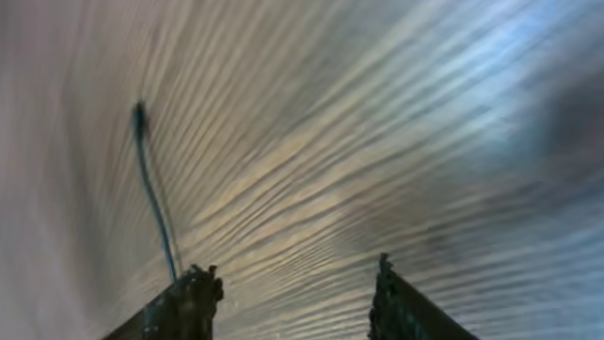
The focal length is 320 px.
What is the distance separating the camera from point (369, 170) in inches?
5.67

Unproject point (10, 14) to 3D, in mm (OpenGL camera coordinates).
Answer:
(-359, 192, -389)

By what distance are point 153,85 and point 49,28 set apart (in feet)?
0.66

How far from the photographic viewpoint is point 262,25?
0.531ft

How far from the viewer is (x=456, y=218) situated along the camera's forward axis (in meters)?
0.13

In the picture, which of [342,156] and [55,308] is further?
[55,308]

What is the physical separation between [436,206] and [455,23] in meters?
0.07

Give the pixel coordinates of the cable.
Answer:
[154,198]

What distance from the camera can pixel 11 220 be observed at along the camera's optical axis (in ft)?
2.11

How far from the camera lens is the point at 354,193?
0.495 feet

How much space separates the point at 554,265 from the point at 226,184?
6.56 inches

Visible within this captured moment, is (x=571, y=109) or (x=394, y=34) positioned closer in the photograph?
(x=571, y=109)

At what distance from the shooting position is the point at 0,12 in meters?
0.39

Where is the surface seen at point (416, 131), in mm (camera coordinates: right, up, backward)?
(45, 15, -128)

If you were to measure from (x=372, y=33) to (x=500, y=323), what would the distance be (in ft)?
0.41

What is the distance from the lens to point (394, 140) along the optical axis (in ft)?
0.44

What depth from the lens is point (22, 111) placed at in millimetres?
442

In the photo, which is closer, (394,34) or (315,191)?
(394,34)
